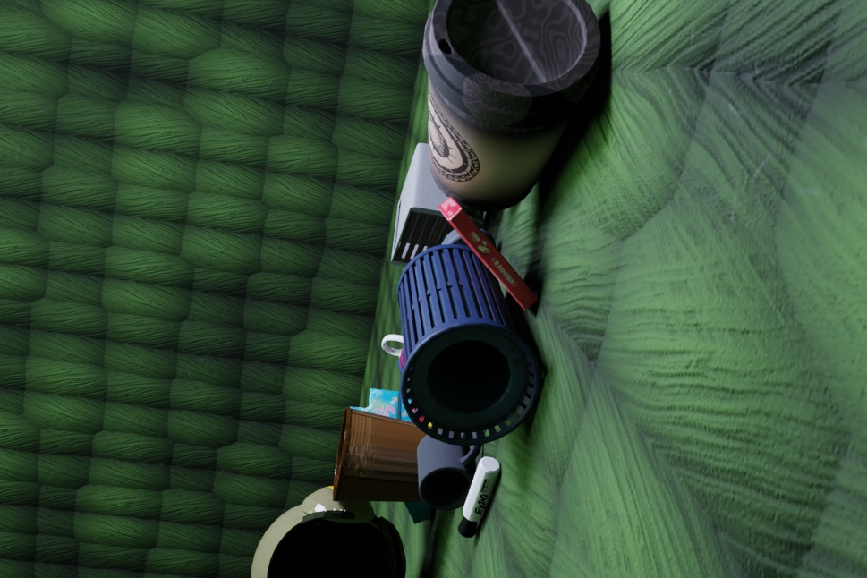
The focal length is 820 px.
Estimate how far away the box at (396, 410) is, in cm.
136.1
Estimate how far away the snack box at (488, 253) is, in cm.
90.3
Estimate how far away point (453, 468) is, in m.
1.024
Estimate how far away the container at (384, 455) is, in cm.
117.4
